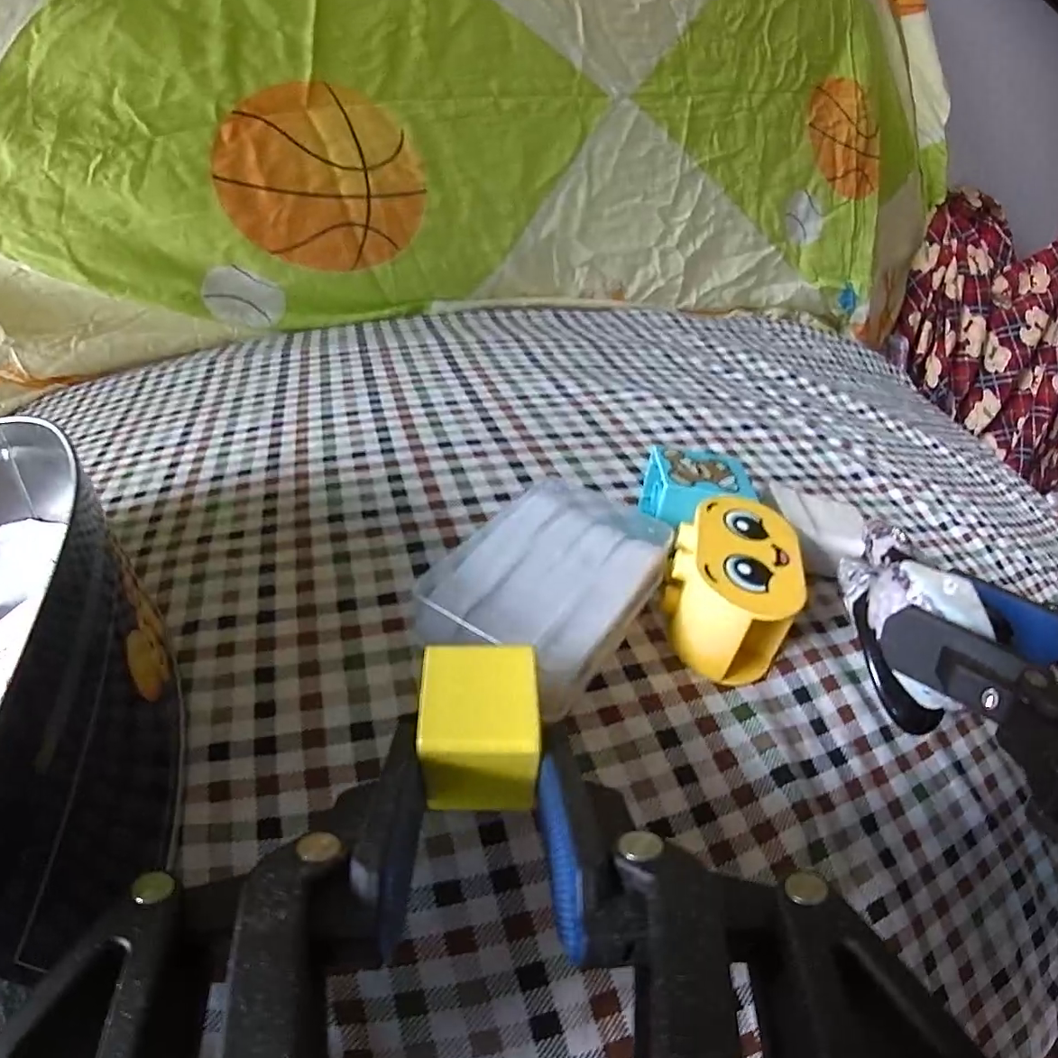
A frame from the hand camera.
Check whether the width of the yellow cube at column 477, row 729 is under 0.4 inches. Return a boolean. False
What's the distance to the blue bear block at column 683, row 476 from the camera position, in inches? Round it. About 7 inches.
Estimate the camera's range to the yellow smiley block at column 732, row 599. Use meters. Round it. About 0.14 meters.
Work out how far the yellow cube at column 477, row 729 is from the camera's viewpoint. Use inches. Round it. About 4 inches.
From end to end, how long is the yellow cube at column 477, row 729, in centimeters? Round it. About 4 centimeters.
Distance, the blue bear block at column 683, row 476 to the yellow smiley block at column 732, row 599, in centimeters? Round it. About 6 centimeters.
